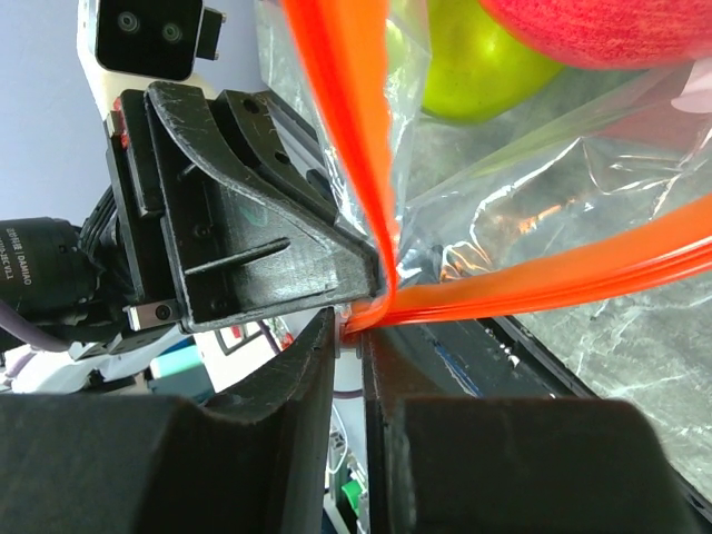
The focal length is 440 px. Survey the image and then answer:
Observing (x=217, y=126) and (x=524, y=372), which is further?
(x=524, y=372)

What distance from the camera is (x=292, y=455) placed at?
67mm

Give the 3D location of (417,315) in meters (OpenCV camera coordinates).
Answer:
(0.016, 0.015, 0.128)

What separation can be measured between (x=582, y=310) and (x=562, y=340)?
0.028 meters

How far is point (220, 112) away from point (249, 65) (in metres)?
0.446

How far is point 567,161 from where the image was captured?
21.5cm

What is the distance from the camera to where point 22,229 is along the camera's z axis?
20.4 cm

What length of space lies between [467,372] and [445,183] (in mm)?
153

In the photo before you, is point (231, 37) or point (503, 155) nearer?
point (503, 155)

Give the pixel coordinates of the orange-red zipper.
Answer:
[334,111]

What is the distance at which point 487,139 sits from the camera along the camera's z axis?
25.8 centimetres

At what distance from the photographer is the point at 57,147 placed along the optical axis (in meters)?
0.518

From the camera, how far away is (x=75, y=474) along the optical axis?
30 millimetres

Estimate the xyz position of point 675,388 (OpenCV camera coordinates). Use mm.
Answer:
(146, 58, 202)

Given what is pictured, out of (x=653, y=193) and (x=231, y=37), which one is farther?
(x=231, y=37)

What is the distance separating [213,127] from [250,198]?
40 millimetres

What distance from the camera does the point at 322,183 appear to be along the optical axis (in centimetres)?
47.9

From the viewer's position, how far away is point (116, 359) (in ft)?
1.458
